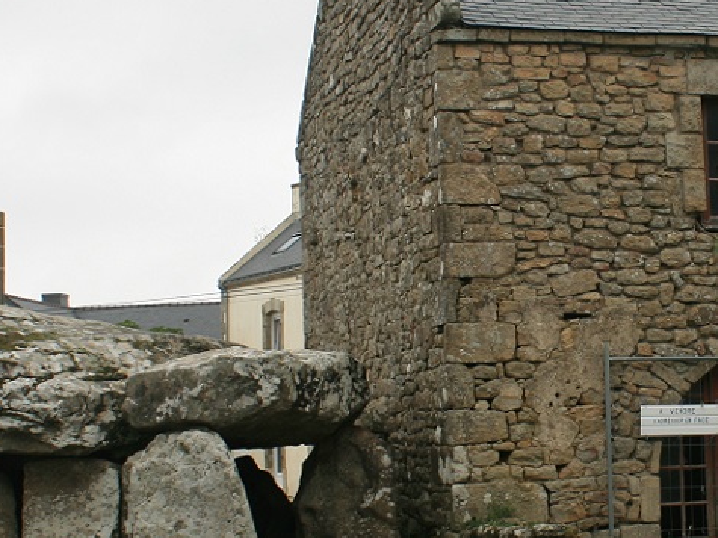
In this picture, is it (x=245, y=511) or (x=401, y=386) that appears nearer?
(x=245, y=511)

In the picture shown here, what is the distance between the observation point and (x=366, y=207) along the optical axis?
1284 centimetres

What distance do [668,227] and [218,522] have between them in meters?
4.18

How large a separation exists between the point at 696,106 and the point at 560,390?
2507 mm

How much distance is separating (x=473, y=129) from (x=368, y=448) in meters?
2.51

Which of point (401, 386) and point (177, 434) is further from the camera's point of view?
point (401, 386)

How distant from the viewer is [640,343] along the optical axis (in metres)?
10.8

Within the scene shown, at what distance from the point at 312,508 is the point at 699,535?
3.01 m

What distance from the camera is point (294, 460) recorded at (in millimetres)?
26219

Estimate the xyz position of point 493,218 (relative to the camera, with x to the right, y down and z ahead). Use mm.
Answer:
(1006, -379, 10567)

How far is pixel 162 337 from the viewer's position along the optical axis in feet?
35.8

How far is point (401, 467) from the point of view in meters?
11.7

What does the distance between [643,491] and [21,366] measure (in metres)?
4.65

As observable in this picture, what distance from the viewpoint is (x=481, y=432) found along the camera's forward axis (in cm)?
1034

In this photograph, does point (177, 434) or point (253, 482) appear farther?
point (253, 482)

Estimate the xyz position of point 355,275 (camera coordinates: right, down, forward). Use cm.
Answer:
(-3, 6, 1325)

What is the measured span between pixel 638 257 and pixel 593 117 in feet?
3.72

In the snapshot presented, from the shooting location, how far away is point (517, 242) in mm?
10606

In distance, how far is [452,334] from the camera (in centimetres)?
1037

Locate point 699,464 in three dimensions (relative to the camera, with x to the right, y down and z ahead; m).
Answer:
(2.63, 1.51, 10.94)

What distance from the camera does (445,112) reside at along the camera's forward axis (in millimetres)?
10580
